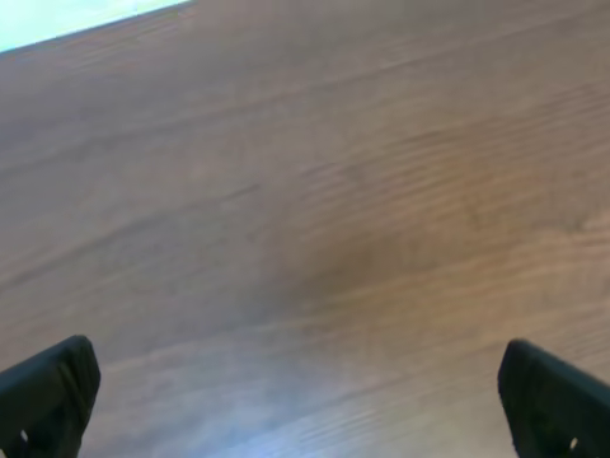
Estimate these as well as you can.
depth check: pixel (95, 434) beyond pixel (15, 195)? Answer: Nope
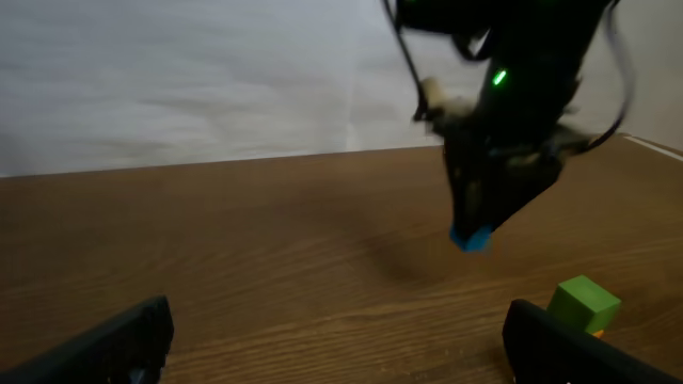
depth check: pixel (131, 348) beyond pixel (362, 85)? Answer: Nope
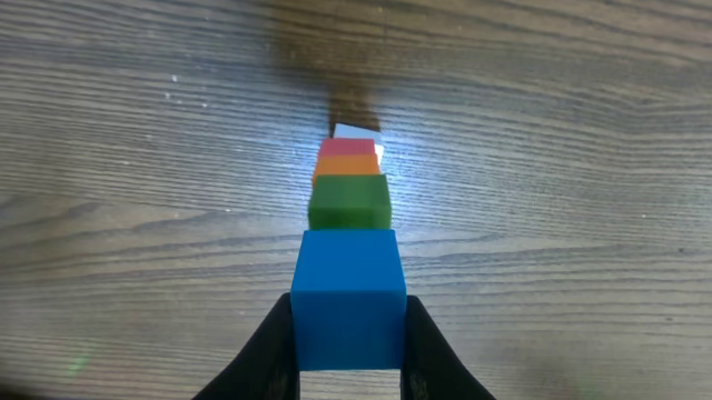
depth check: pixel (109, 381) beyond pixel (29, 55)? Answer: Yep
